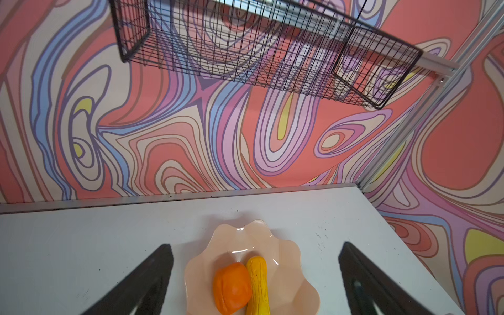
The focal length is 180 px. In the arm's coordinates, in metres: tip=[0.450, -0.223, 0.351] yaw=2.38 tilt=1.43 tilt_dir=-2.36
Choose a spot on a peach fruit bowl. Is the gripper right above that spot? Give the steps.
Peach fruit bowl: pixel (286, 273)
Spot straight below the gripper: below the picture
Gap right in the picture ≈ 0.155 m
Gap up in the picture ≈ 0.130 m
Picture right, in the arm's axes = (cos(yaw), sin(yaw)) = (cos(2.38), sin(2.38)) = (-0.724, 0.690)
Picture up, in the arm's axes = (-sin(yaw), cos(yaw)) = (-0.690, -0.724)
Move = gap right × picture right + gap up × picture up = 0.155 × (-0.724, 0.690) + 0.130 × (-0.690, -0.724) = (-0.202, 0.013) m
Target = tip + move = (0.450, -0.223) + (-0.202, 0.013) = (0.248, -0.210) m
Length of the move = √((-0.202)² + 0.013²) = 0.202 m
Lined up (within 0.02 m)? 0.202 ≥ 0.02, so no
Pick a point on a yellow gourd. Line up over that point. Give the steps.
Yellow gourd: pixel (257, 283)
Spot straight below the gripper: below the picture
Gap right in the picture ≈ 0.084 m
Gap up in the picture ≈ 0.098 m
Picture right, in the arm's axes = (cos(yaw), sin(yaw)) = (cos(2.38), sin(2.38)) = (-0.724, 0.690)
Picture up, in the arm's axes = (-sin(yaw), cos(yaw)) = (-0.690, -0.724)
Move = gap right × picture right + gap up × picture up = 0.084 × (-0.724, 0.690) + 0.098 × (-0.690, -0.724) = (-0.128, -0.013) m
Target = tip + move = (0.450, -0.223) + (-0.128, -0.013) = (0.322, -0.236) m
Length of the move = √((-0.128)² + (-0.013)²) = 0.129 m
Lined up already (within 0.02 m)? 0.129 ≥ 0.02, so no
